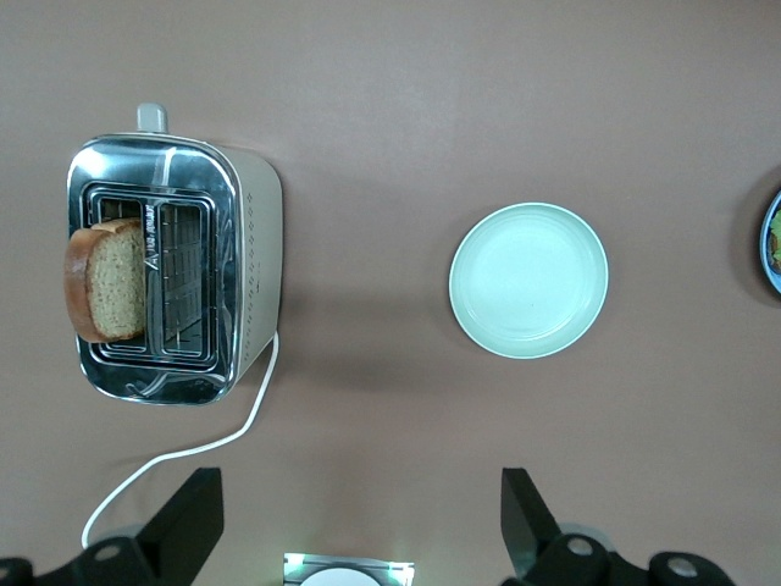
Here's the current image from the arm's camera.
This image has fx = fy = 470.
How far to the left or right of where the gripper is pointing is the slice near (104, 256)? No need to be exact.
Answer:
234 millimeters to the left
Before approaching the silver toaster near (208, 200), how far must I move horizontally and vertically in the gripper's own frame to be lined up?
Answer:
152 millimeters to the left / 125 millimeters up
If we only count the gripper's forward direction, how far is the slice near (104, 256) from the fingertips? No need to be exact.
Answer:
237 millimeters
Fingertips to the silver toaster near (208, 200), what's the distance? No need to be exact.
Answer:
324 millimeters
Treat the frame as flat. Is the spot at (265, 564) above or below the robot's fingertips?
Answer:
below
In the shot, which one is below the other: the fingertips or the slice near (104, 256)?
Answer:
the fingertips
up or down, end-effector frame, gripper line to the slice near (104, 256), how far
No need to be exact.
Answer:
76 millimeters up
